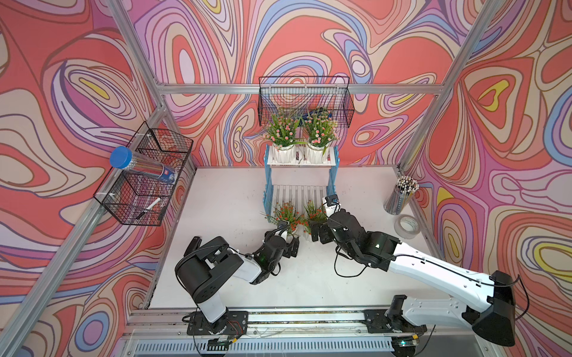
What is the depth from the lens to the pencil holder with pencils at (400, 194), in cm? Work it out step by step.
Real span ≈ 18.6 cm
Edge pixels: (389, 211), (412, 178)
Apparent span = √((412 − 389)² + (211 − 178)²) = 40 px
Focal length ≈ 220 px
Distance from the camera = focal length × real span / apparent span = 220 × 18.6 / 40 = 102.3 cm
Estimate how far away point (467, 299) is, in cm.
42.5
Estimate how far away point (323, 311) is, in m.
0.784
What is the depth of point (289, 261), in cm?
88.4
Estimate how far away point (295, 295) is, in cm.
81.7
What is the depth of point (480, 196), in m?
0.758
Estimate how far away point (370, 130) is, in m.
1.096
